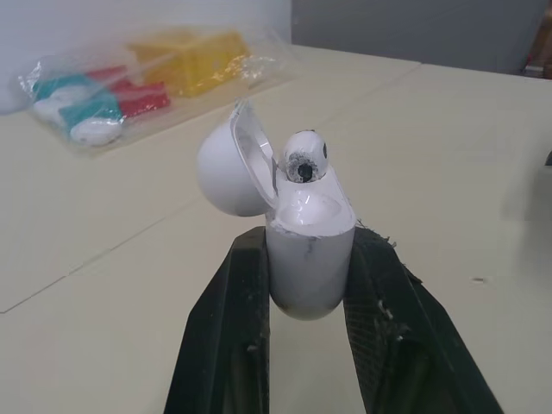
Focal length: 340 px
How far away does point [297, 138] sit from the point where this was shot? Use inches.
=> approximately 3.1 in
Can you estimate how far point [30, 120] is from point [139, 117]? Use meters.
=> approximately 0.171 m
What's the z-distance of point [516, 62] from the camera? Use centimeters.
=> approximately 88.4 cm
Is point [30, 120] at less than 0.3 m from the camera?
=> no
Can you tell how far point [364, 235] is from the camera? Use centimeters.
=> approximately 7.8 cm
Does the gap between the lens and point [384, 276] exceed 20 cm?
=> no
